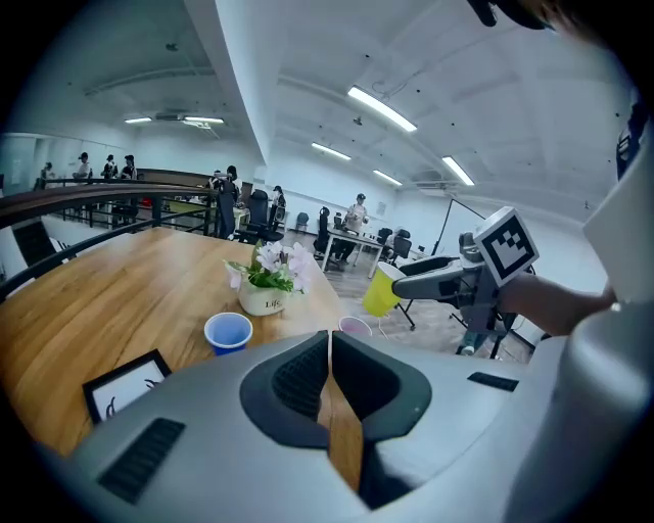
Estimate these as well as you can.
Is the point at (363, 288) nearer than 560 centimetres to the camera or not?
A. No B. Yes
B
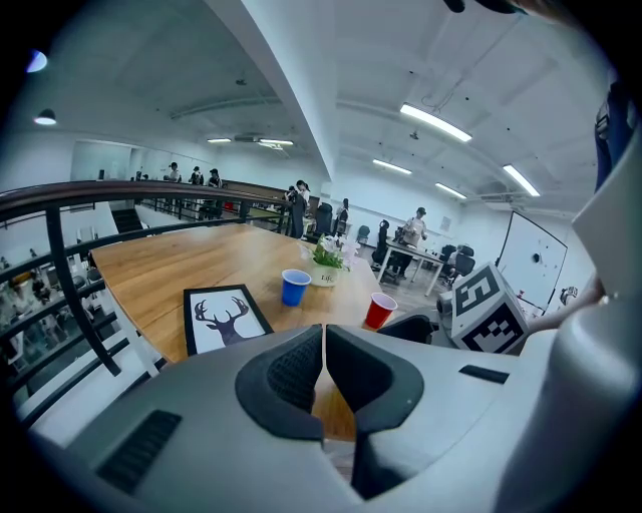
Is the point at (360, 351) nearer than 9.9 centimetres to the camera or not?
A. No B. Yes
B
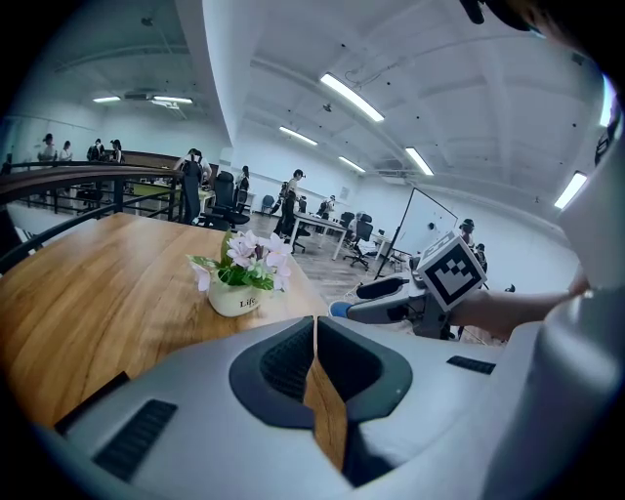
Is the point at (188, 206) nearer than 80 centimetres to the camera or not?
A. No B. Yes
A
